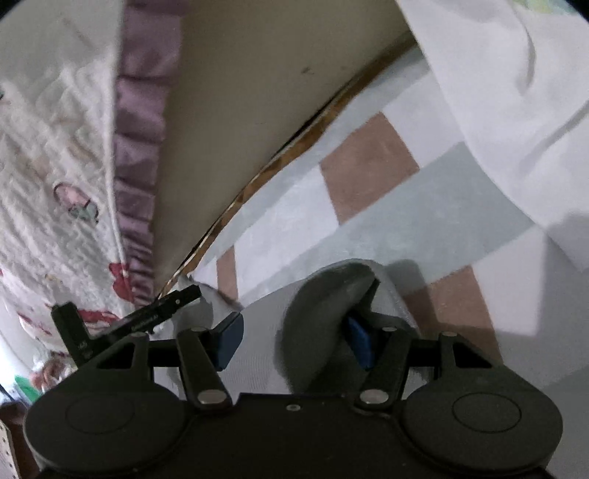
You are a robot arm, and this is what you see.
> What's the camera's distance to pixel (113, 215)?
10.7 in.
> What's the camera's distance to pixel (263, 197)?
11.2 in.
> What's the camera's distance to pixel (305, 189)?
9.3 in.
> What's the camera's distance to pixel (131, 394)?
2.0 in.
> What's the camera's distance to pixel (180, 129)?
7.6 in.
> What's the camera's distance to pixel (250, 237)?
11.3 in.
